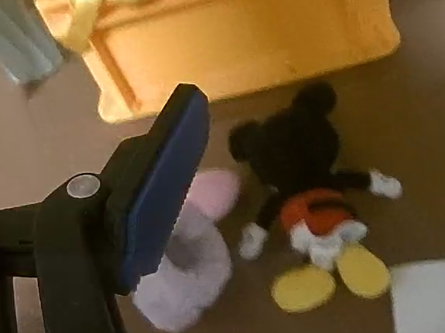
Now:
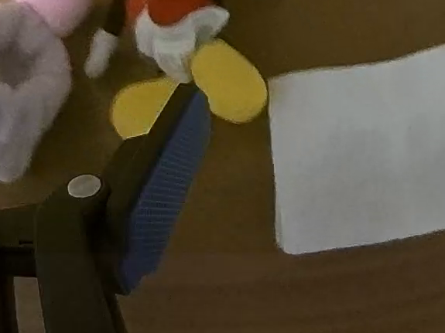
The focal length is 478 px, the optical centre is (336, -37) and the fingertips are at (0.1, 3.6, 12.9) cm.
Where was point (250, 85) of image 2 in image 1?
[377, 273]
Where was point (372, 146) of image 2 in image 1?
out of view
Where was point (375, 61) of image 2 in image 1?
out of view
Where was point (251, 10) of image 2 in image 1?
[372, 214]
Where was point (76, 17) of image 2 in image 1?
[226, 207]
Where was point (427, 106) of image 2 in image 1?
out of view
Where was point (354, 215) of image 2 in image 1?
out of view
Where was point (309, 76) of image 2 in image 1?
[420, 266]
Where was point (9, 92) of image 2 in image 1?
[184, 274]
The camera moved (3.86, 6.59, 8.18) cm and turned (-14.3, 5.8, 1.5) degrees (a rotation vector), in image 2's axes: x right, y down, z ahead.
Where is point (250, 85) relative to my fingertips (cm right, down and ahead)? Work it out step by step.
Same point in image 1: (377, 273)
Lens distortion: too large to triangulate
Depth by eye ≈ 18.5 cm
Right of the camera ≈ -3.5 cm
Down from the camera ≈ 4.9 cm
From the fingertips = (right, down, depth) - fingertips = (-3.5, 4.9, 18.5) - (0.1, 3.6, 12.9) = (-3.6, 1.3, 5.6) cm
Between the fingers? no
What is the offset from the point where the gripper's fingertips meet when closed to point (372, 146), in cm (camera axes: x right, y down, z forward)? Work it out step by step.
Same point in image 1: out of view, so can't triangulate
Depth by eye ≈ 17.0 cm
Right of the camera ≈ 1.4 cm
Down from the camera ≈ 6.9 cm
From the fingertips = (right, down, depth) - fingertips = (1.4, 6.9, 17.0) - (0.1, 3.6, 12.9) = (1.3, 3.3, 4.1) cm
Between the fingers? no
